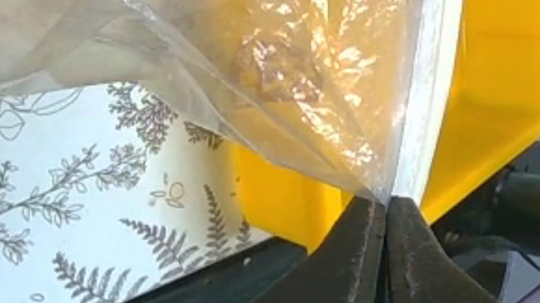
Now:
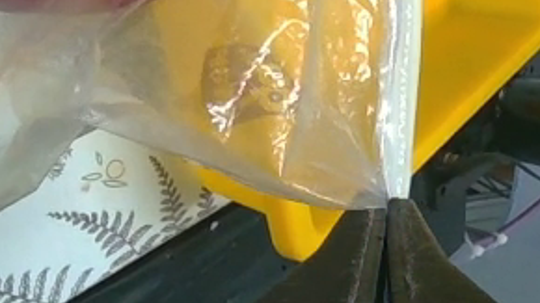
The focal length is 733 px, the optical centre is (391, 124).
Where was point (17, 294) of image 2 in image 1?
[86, 286]
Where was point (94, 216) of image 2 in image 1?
[154, 229]
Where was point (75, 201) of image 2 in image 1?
[142, 212]
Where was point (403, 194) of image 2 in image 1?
moved
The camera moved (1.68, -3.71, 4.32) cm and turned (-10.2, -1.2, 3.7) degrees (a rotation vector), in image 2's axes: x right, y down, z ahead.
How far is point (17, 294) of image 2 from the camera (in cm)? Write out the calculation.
Same point in image 1: (86, 286)
Lens distortion: small
Corrected for the turn = (86, 286) rotated by (10.2, 1.2, -3.7) degrees = (118, 170)
Parallax in y = 170 - 294 = -124 px
Pixels from centre = 170 - 124 = 46 px
Depth = (focal length · move down - pixels from centre · move ahead) / parallax = (733 · (-3.71) - 46 · 4.32) / (-124) = (-2719.43 - 198.72) / (-124) = -2918.15 / (-124) = 23.5 cm
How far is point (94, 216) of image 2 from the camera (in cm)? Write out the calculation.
Same point in image 1: (154, 229)
Lens distortion: small
Corrected for the turn = (154, 229) rotated by (10.2, 1.2, -3.7) degrees = (176, 112)
Parallax in y = 112 - 216 = -104 px
Pixels from centre = 112 - 124 = -12 px
Depth = (focal length · move down - pixels from centre · move ahead) / parallax = (733 · (-3.71) - (-12) · 4.32) / (-104) = (-2719.43 - (-51.84)) / (-104) = -2667.59 / (-104) = 25.6 cm
